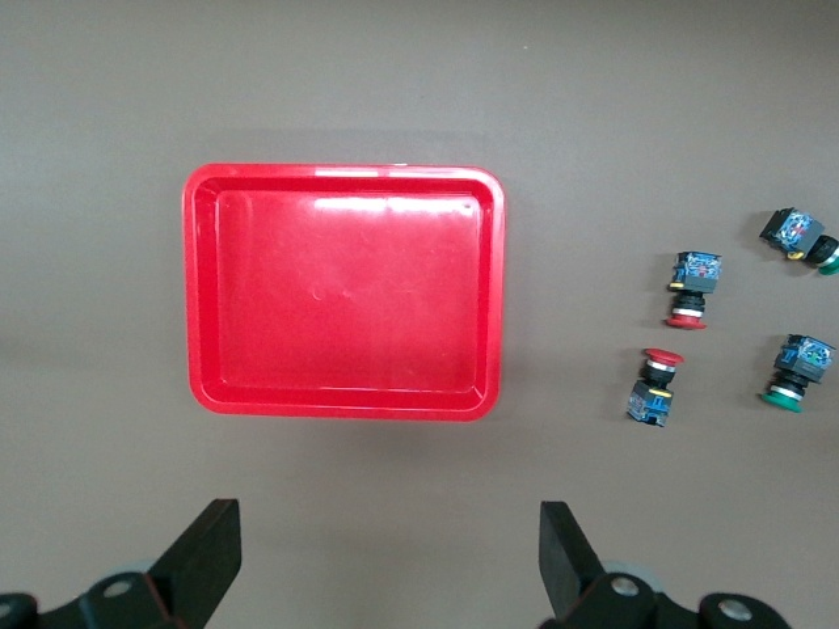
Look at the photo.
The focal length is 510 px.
left or right to line up w/ the red tray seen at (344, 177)?
left
What is the depth gap between the gripper fingertips and the red tray, along the approach direction only, in cm? A rough figure will do.
37 centimeters
wrist camera: gripper needs up or down to point at the red tray?
up
